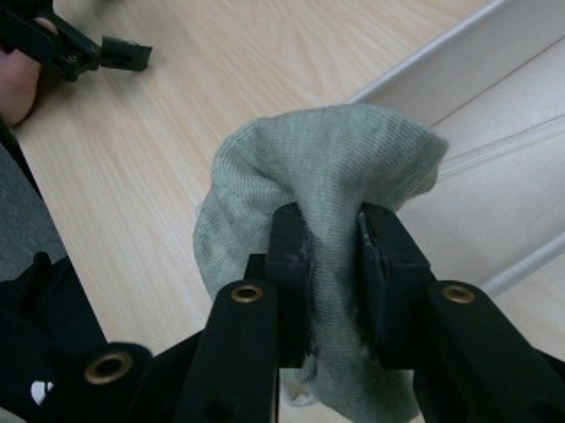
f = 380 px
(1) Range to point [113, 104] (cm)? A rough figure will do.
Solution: 34cm
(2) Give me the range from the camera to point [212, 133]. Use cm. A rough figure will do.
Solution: 31cm
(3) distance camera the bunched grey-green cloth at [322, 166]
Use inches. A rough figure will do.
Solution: 4in
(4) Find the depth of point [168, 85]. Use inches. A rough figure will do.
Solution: 13in
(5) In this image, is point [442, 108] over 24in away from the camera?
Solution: No
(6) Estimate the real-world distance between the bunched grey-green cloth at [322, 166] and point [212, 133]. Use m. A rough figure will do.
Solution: 0.23m
